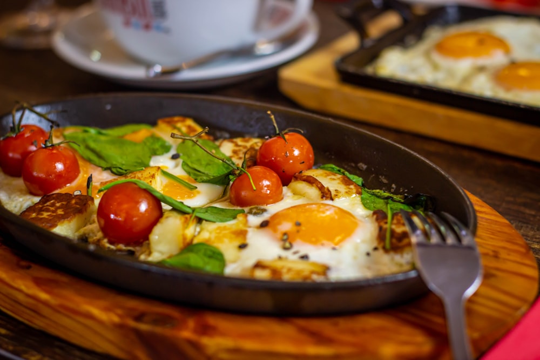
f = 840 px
* **Euclidean distance the herb garnish located at 386,199 to the spoon on saucer located at 230,52 (cm):** 26.0
* **the cherry tomato located at 128,214_width (cm):** 2.8
* **distance from camera to the cherry tomato located at 128,214 (cm):** 36.3
* **estimated depth of the grilled halloumi cube located at 289,270 (cm):** 33.5
* **proximity winner the spinach leaf located at 182,206 vs the spoon on saucer located at 230,52:** spinach leaf
